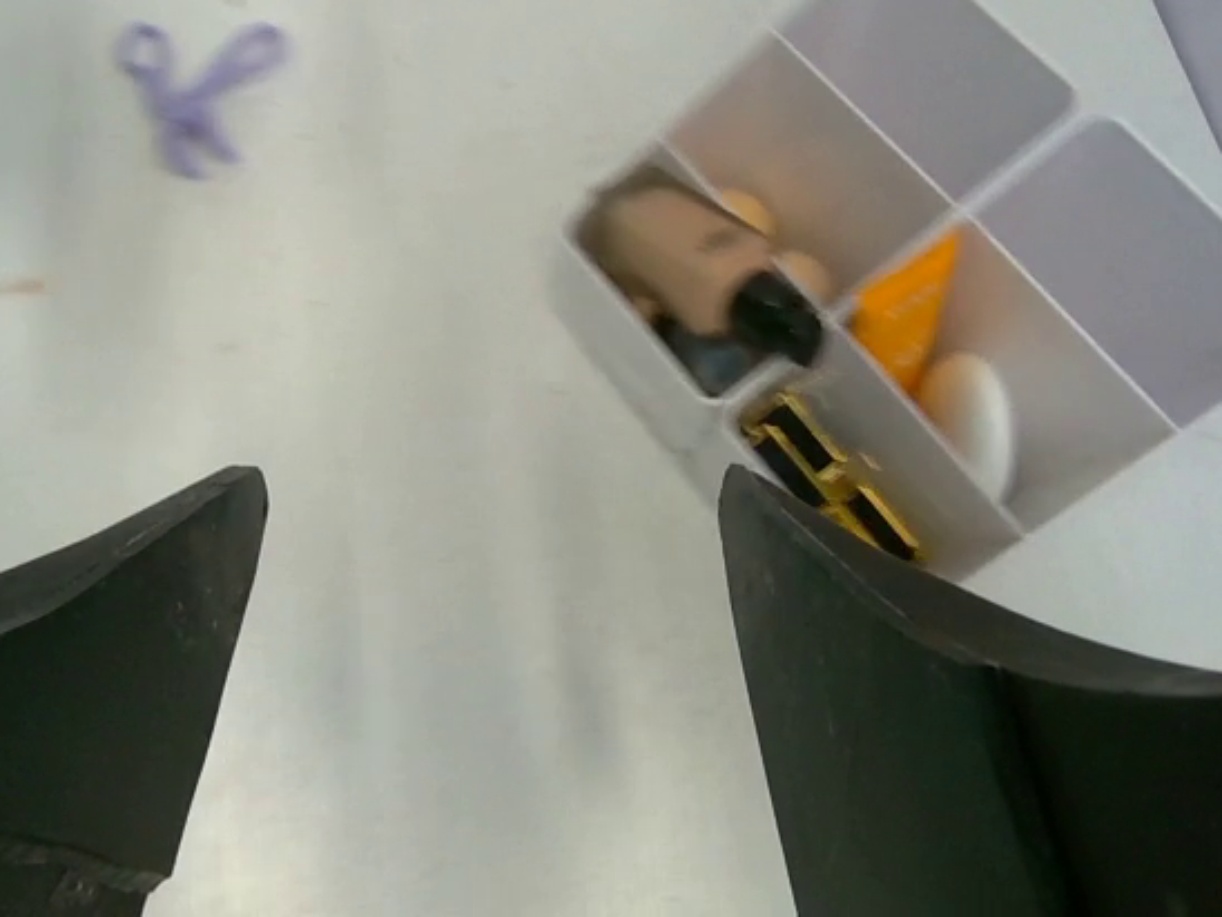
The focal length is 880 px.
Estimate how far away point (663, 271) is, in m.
0.312
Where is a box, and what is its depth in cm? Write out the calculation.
Pixel: (959, 114)
Opposite edges: (716, 83), (1087, 493)
Size in pixels = √((1087 − 716)² + (493 − 83)²) = 553 px
Physical size ≈ 19.1 cm
Distance from the camera = focal length × physical size / size in pixels = 880 × 19.1 / 553 = 30.4 cm
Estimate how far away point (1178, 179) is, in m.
0.270
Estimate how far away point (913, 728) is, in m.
0.079
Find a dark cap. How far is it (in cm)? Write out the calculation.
Pixel: (772, 315)
Opposite edges: (736, 292), (819, 345)
Size in pixels = √((819 − 736)² + (345 − 292)²) = 98 px
Physical size ≈ 3.2 cm
Distance from the camera = focal length × physical size / size in pixels = 880 × 3.2 / 98 = 28.7 cm
